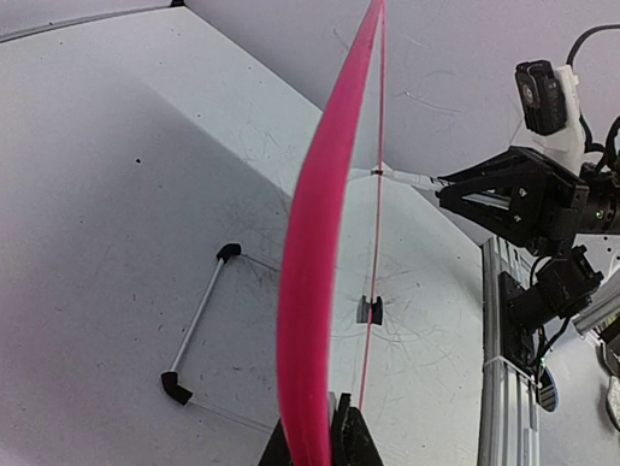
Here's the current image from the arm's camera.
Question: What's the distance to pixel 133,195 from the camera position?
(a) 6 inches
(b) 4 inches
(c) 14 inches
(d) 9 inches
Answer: c

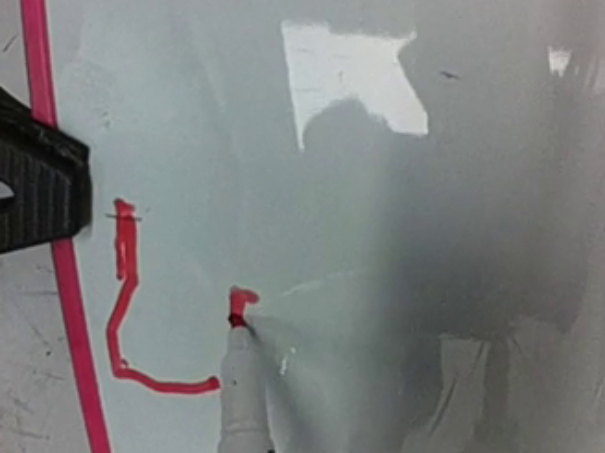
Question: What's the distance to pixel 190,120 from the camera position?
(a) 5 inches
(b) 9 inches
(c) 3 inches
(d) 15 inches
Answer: a

